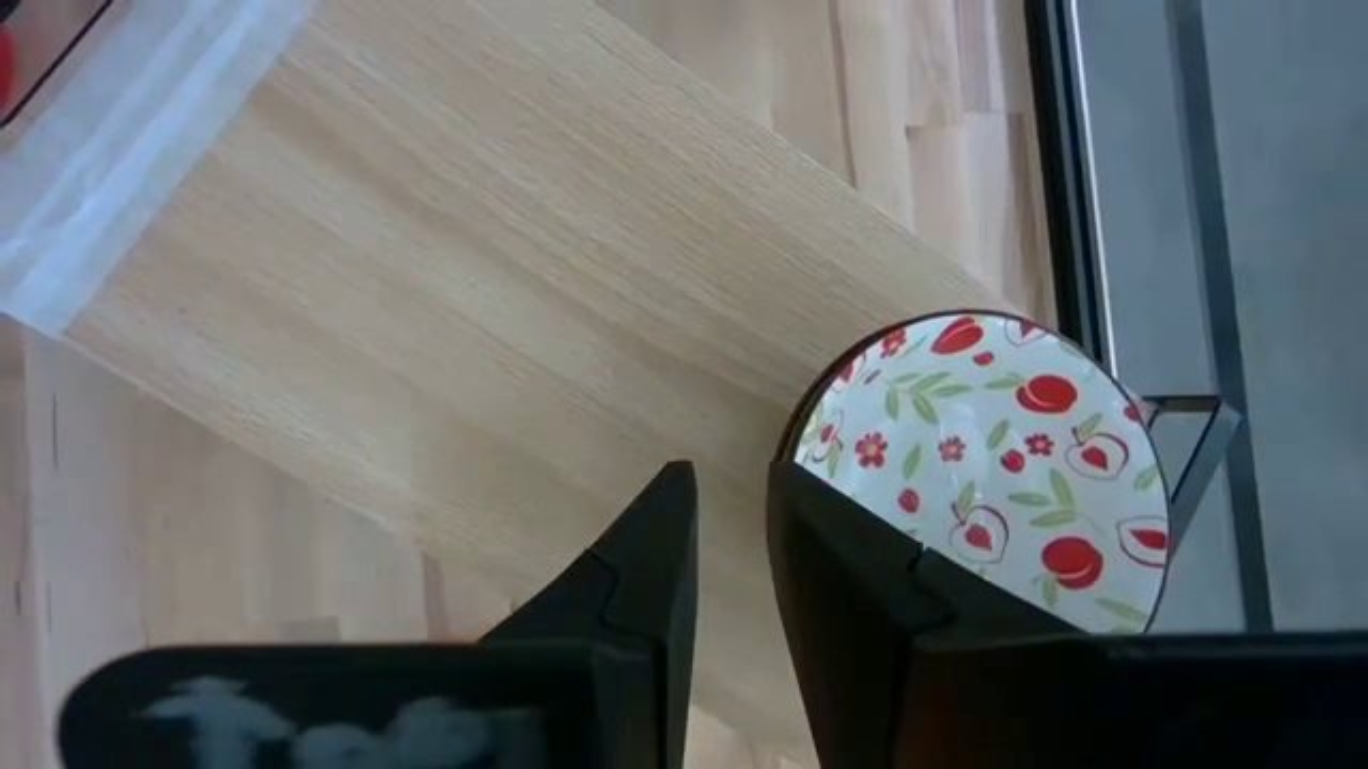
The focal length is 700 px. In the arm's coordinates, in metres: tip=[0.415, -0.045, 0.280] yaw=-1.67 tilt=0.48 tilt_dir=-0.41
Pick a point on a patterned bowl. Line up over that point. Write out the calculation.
Patterned bowl: pixel (975, 434)
Where the gripper would land: (651, 475)
Gap right in the image ≈ 0.103 m
Gap up in the image ≈ 0.013 m
Image right, in the arm's axes = (cos(yaw), sin(yaw)) = (cos(-1.67), sin(-1.67)) = (-0.099, -0.995)
Image up, in the arm's axes = (-sin(yaw), cos(yaw)) = (0.995, -0.099)
Move = gap right * image right + gap up * image up = 0.103 * (-0.099, -0.995) + 0.013 * (0.995, -0.099) = (0.003, -0.104) m
Goal = tip + move = (0.415, -0.045) + (0.003, -0.104) = (0.418, -0.149) m
Distance to move = sqrt(0.003^2 + (-0.104)^2) = 0.104 m
Lined up to begin with (within 0.02 m)? 0.104 >= 0.02, so no
